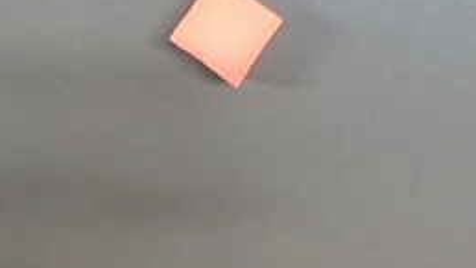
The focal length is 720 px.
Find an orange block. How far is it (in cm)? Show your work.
Location: (227, 28)
Edges: (190, 5), (261, 53)
Apparent span = sqrt((261 - 190)**2 + (53 - 5)**2) = 86 px
Actual span ~ 6.3 cm
Depth = focal length * actual span / apparent span = 720 * 6.3 / 86 = 52.7 cm
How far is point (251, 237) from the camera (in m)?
0.624
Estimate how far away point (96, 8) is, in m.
0.580
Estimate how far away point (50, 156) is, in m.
0.614
